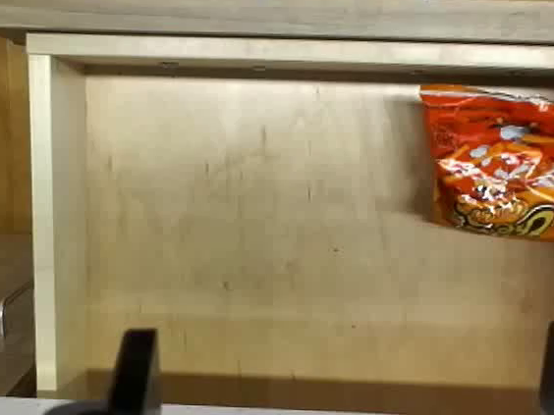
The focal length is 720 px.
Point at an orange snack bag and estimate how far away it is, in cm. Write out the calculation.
Pixel: (522, 147)
Opposite edges: (508, 236), (528, 97)
Apparent size = √((528 - 508)² + (236 - 97)²) = 140 px
True size ≈ 9.0 cm
Distance from the camera = focal length · true size / apparent size = 720 · 9.0 / 140 = 46.3 cm
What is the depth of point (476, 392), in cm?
53.4
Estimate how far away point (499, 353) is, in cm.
52.7
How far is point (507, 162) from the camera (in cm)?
44.7
